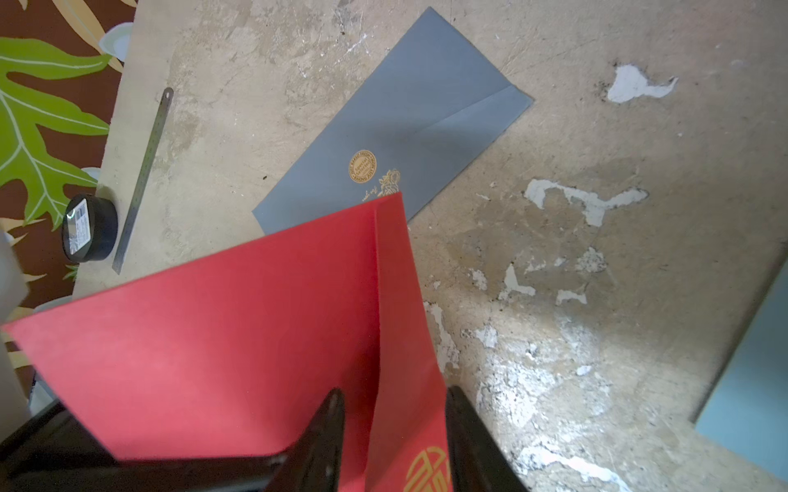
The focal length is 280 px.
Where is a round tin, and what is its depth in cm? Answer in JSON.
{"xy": [87, 228], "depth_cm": 33.7}
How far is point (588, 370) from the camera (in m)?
0.159
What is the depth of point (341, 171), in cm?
22.8
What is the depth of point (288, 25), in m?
0.264
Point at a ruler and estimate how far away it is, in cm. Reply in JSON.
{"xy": [142, 178], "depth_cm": 33.7}
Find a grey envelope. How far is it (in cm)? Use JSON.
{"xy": [396, 128], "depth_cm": 21.2}
